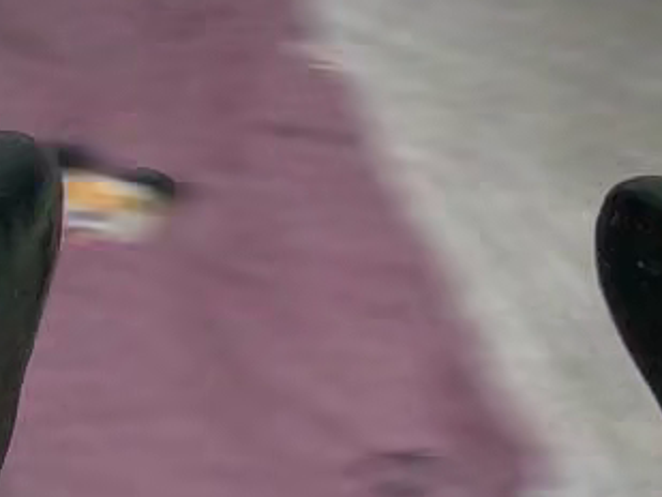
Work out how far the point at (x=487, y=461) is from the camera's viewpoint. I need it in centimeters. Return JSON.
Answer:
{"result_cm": 56.3}
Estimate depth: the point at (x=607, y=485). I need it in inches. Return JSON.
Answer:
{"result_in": 23.8}
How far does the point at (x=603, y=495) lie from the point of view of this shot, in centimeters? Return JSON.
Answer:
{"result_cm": 59.9}
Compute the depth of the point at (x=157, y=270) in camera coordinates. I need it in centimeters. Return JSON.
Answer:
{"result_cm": 67.2}
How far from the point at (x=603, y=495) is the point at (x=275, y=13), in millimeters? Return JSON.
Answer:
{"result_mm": 661}
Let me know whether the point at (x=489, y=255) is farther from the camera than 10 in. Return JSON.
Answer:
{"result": true}
